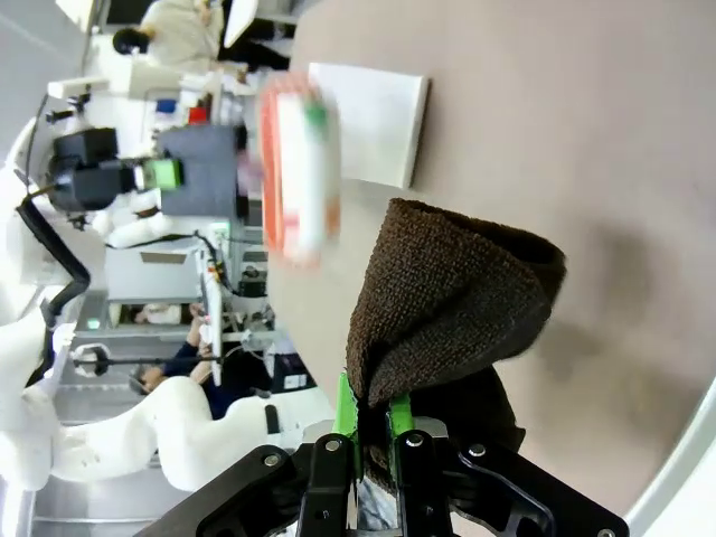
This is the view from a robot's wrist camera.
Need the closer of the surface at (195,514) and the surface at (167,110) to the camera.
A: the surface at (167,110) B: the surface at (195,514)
B

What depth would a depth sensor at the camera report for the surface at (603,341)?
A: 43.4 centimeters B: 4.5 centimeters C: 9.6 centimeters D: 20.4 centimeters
D

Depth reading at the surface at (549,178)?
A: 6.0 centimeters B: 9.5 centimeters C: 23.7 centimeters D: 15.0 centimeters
C

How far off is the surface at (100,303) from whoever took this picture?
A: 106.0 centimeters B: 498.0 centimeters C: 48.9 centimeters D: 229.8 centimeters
B

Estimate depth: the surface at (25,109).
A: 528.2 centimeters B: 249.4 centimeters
B

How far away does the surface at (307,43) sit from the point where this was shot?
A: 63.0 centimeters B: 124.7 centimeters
A

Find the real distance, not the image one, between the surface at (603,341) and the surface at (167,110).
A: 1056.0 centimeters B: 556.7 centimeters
B

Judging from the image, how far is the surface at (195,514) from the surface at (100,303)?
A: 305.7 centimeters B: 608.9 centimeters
B

